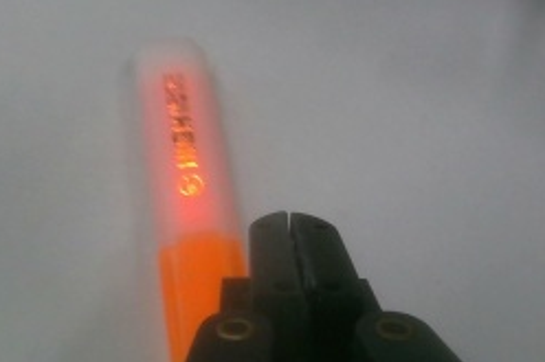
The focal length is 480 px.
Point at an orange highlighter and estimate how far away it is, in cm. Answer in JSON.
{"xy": [201, 257], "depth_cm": 10.5}
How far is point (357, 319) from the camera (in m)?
0.078
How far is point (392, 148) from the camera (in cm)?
16.6
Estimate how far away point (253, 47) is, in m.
0.180
